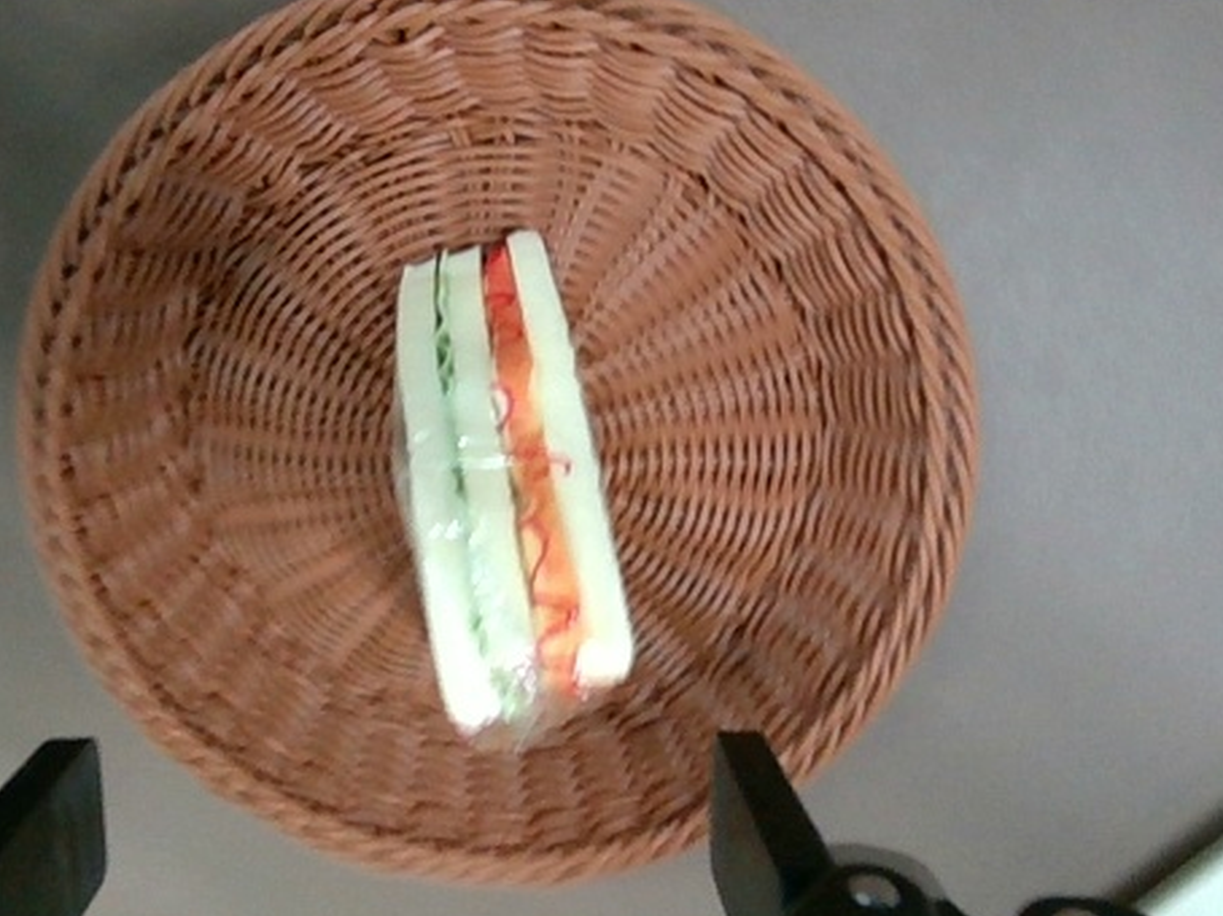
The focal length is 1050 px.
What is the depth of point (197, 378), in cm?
36.2
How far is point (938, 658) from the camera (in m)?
0.385
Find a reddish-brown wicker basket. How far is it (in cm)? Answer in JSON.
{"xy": [758, 295], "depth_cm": 35.2}
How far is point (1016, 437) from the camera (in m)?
0.363
